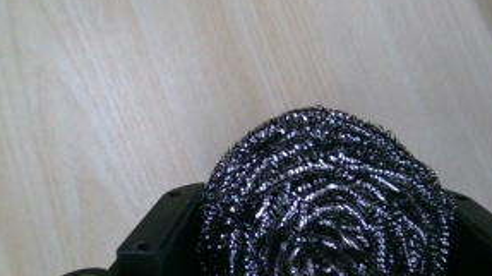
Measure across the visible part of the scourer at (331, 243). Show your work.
True size ~ 5.2 cm
Opposite edges: (203, 218), (445, 266)
Size in pixels = sqrt((445 - 203)**2 + (266 - 218)**2) = 247 px
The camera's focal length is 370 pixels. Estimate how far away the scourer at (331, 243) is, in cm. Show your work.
Distance from the camera = focal length * true size / size in pixels = 370 * 5.2 / 247 = 7.8 cm
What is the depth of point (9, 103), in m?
0.13
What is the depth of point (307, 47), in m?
0.13
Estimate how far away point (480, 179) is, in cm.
12.6
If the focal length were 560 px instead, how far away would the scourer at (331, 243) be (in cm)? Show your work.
Distance from the camera = focal length * true size / size in pixels = 560 * 5.2 / 247 = 11.8 cm
